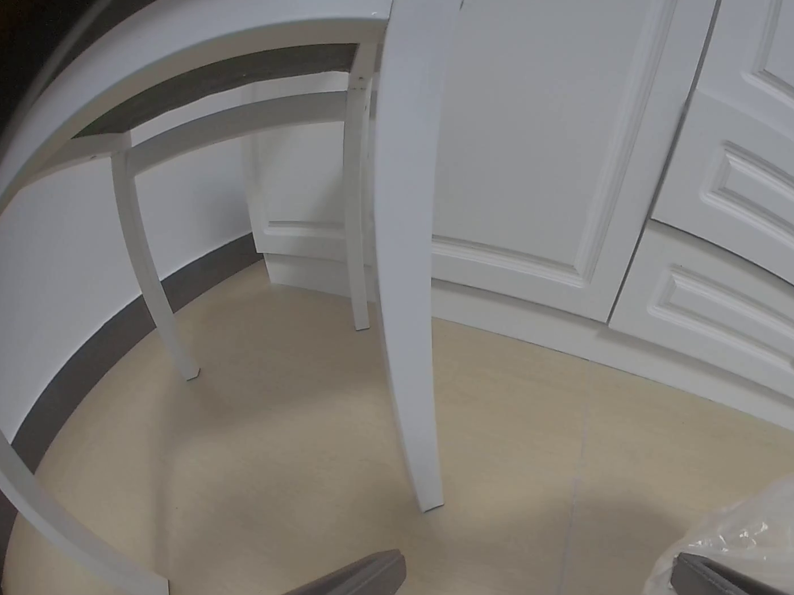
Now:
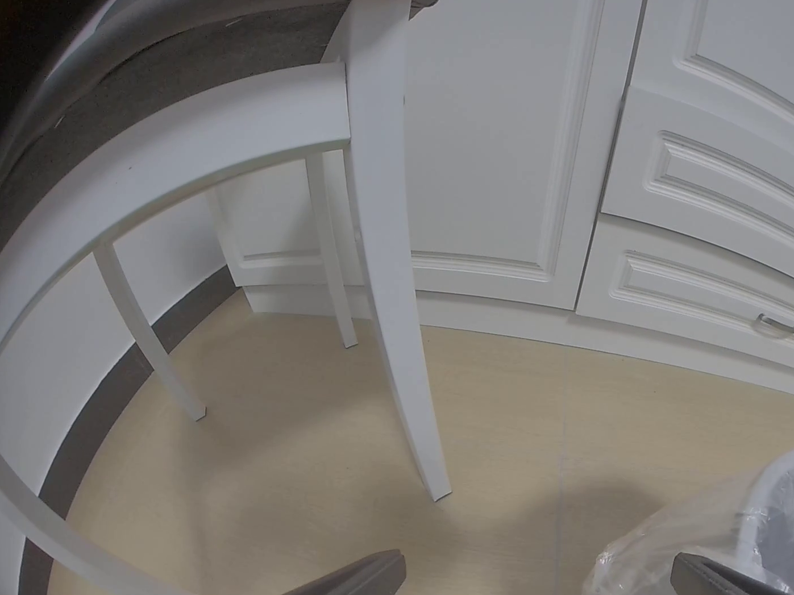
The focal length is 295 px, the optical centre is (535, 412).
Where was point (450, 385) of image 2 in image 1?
[461, 384]
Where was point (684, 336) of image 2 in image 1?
[719, 367]
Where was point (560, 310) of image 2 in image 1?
[592, 321]
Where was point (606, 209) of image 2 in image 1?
[656, 216]
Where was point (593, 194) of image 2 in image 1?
[645, 198]
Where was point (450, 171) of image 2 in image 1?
[494, 156]
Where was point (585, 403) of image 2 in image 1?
[607, 425]
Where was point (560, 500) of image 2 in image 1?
[569, 531]
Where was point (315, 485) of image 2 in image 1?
[293, 471]
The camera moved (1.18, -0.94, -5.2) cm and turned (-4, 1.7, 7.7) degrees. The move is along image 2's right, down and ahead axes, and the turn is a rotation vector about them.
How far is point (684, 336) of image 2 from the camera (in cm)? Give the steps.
In image 1: (719, 367)
Lens distortion: too large to triangulate
Estimated depth ≈ 52.8 cm
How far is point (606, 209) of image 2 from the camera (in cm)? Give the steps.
In image 1: (656, 216)
Lens distortion: too large to triangulate
Estimated depth ≈ 36.5 cm
